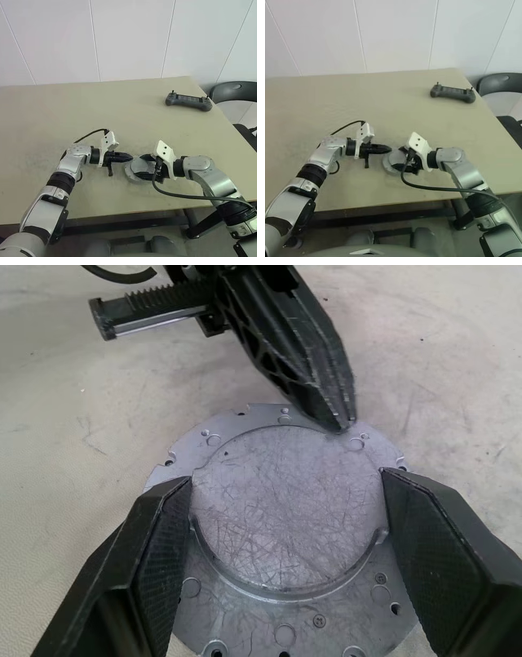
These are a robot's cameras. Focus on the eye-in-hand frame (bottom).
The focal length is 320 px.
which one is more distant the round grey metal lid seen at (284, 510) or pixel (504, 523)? Of the pair the round grey metal lid seen at (284, 510) and pixel (504, 523), the one farther out is pixel (504, 523).
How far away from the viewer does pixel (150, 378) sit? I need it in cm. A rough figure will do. The camera depth at pixel (150, 378) is 19 cm.
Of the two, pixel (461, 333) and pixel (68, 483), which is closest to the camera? In this photo, of pixel (461, 333) and pixel (68, 483), the one closer to the camera is pixel (68, 483).
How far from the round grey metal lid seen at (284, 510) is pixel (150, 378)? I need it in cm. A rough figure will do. The real-world distance between pixel (150, 378) and the round grey metal lid seen at (284, 510) is approximately 13 cm.
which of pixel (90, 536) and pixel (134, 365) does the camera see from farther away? Of pixel (90, 536) and pixel (134, 365), the more remote from the camera is pixel (134, 365).
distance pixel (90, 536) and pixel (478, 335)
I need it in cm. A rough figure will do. The segment joining pixel (90, 536) and pixel (478, 335) has a length of 25 cm.
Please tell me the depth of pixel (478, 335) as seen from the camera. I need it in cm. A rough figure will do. The distance between the lens and pixel (478, 335) is 20 cm.
